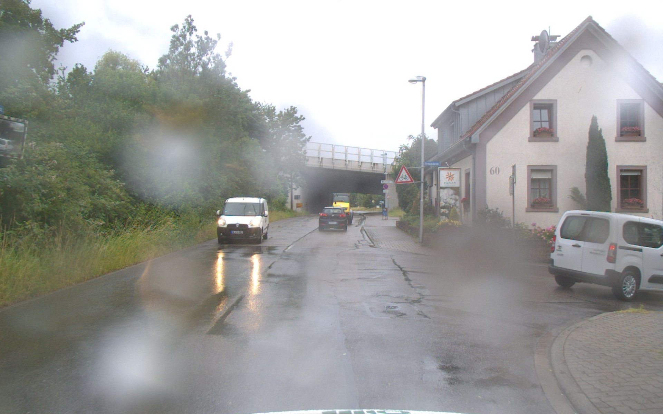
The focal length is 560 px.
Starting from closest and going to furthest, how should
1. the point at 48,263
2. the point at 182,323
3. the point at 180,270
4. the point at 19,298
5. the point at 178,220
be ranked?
1. the point at 182,323
2. the point at 19,298
3. the point at 48,263
4. the point at 180,270
5. the point at 178,220

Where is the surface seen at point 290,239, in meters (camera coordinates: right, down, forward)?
(-1.98, 1.49, 23.97)

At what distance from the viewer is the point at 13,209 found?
34.8ft

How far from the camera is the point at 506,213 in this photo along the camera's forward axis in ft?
76.4

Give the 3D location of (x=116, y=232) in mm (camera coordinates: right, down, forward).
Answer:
(-6167, 775, 15585)

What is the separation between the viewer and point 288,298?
907cm

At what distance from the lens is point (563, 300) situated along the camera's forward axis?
10.5 meters

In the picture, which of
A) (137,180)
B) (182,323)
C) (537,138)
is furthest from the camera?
(537,138)

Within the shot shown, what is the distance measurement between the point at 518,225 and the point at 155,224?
14.7 meters

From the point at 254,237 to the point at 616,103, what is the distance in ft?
51.9

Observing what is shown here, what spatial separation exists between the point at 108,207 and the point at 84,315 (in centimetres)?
435

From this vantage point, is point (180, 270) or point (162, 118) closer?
point (180, 270)

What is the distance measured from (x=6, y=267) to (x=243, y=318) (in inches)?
162

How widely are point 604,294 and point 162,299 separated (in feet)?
29.9

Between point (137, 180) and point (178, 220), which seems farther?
point (178, 220)

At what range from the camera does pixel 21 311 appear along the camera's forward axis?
8783 mm

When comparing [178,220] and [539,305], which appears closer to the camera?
[539,305]

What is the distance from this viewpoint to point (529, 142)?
76.4ft

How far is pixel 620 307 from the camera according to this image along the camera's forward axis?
34.2ft

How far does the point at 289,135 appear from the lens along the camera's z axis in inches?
3005

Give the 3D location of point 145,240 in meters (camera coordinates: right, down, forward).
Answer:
(-5.08, 0.94, 14.79)

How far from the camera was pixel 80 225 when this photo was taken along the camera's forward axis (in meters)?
12.5

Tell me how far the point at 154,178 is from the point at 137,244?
4.25 meters
